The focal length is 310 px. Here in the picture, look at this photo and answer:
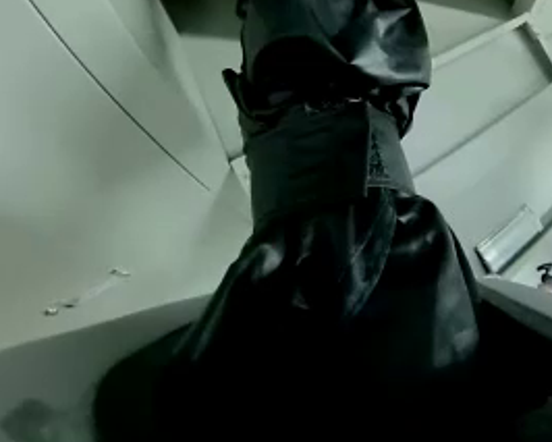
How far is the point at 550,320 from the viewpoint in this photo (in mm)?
78

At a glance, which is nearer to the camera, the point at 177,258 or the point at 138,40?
the point at 138,40

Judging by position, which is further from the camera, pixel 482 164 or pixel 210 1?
pixel 210 1

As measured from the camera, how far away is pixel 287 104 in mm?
112

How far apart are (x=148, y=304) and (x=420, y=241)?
18.36 inches

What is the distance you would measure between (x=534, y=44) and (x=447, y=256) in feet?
1.28

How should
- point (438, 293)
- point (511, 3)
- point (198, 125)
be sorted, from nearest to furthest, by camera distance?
point (438, 293)
point (198, 125)
point (511, 3)

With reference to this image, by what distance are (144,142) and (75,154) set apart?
0.04m

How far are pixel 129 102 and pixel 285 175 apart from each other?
123mm

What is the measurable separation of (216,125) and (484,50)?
0.32 meters

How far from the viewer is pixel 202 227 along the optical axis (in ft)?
1.16

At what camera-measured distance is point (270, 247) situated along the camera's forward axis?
0.348 feet

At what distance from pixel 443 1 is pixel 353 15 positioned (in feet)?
1.15

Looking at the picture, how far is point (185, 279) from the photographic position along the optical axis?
463 mm

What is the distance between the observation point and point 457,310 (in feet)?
0.30

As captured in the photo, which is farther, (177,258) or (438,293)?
(177,258)

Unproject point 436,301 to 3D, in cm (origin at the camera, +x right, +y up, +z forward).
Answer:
(4.8, -2.8, 9.2)

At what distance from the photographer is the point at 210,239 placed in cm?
39.1

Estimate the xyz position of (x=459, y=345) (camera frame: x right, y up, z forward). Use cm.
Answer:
(5.4, -4.2, 8.9)

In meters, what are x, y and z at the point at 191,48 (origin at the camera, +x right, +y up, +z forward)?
(-0.116, 0.210, 0.362)

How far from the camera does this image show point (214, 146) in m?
0.26

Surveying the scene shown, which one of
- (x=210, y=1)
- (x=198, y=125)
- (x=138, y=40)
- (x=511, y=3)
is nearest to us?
(x=138, y=40)

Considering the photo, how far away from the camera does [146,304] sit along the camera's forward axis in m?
0.48
